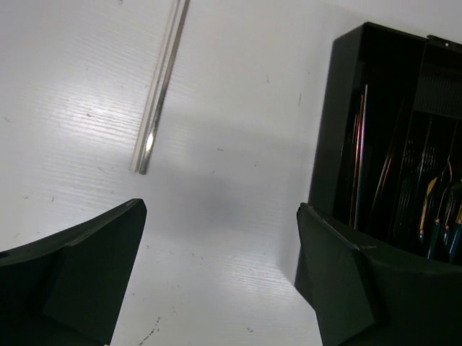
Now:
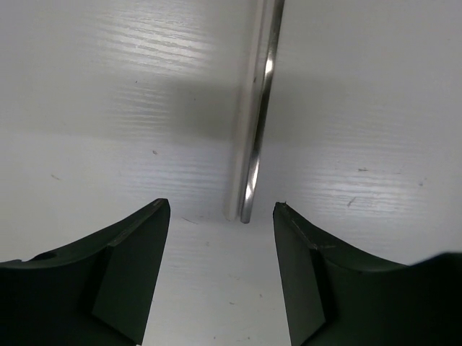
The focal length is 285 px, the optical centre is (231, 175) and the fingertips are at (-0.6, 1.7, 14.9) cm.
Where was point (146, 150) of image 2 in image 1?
[82, 112]
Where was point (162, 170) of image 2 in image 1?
[91, 128]
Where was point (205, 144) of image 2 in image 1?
[123, 115]
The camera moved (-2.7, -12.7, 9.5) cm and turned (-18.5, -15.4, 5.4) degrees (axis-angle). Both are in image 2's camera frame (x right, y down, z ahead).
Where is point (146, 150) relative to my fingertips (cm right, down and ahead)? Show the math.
Match in image 1: (82, 112)
Lens distortion: small
Without the rotation = (82, 112) rotated by (18.5, 15.4, -5.4) degrees = (149, 29)
Parallax in y = 29 - 150 = -121 px
Pixels from centre = 29 - 175 = -146 px
Depth = (focal length · move down - pixels from centre · move ahead) / parallax = (285 · (-12.7) - (-146) · 9.5) / (-121) = (-3619.5 - (-1387)) / (-121) = -2232.5 / (-121) = 18.5 cm
Right of the camera = (x - centre x) · depth / focal length = (146 - 231) · 18.5 / 285 = -5.5 cm
Down from the camera = (y - centre y) · depth / focal length = (150 - 175) · 18.5 / 285 = -1.6 cm
Offset = (right, down, depth) - fingertips = (-5.5, -1.6, 18.5) - (-0.6, 1.7, 14.9) = (-4.9, -3.3, 3.6) cm
Would the fingertips close on that exact spot? no
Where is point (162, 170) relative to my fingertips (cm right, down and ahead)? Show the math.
Match in image 1: (91, 128)
Lens distortion: small
Without the rotation = (91, 128) rotated by (18.5, 15.4, -5.4) degrees = (160, 45)
Parallax in y = 45 - 170 = -125 px
Pixels from centre = 45 - 175 = -130 px
Depth = (focal length · move down - pixels from centre · move ahead) / parallax = (285 · (-12.7) - (-130) · 9.5) / (-125) = (-3619.5 - (-1235)) / (-125) = -2384.5 / (-125) = 19.1 cm
Right of the camera = (x - centre x) · depth / focal length = (162 - 231) · 19.1 / 285 = -4.6 cm
Down from the camera = (y - centre y) · depth / focal length = (170 - 175) · 19.1 / 285 = -0.3 cm
Offset = (right, down, depth) - fingertips = (-4.6, -0.3, 19.1) - (-0.6, 1.7, 14.9) = (-4.0, -2.0, 4.2) cm
Would the fingertips close on that exact spot? no
